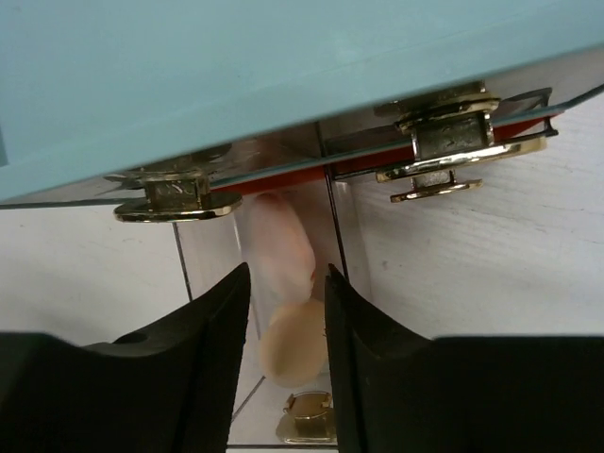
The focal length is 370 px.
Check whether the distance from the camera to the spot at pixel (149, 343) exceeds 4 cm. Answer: yes
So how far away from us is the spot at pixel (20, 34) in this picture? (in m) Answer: 0.086 m
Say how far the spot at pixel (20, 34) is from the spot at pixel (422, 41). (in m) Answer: 0.091 m
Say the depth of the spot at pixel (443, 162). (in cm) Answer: 8.3 cm
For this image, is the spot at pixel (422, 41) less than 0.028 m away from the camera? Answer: no
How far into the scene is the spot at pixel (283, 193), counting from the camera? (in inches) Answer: 8.8 in
